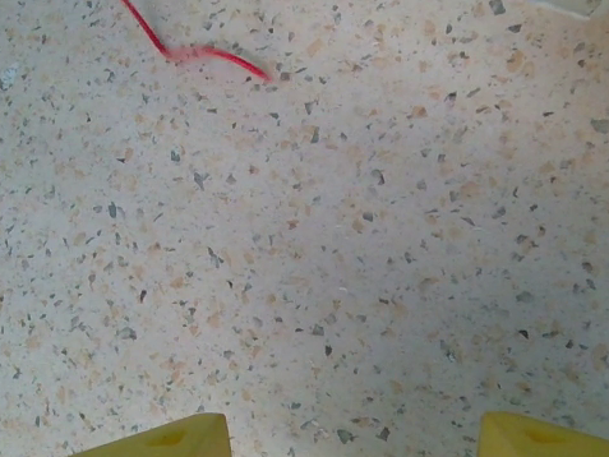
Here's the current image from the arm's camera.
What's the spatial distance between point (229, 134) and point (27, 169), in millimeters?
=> approximately 78 mm
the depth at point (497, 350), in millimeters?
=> approximately 110 mm
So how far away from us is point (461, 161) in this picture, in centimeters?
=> approximately 12.1 cm
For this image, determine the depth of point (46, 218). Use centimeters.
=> approximately 17.0 cm
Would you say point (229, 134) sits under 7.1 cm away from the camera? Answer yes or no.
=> no
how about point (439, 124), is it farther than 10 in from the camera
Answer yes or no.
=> no
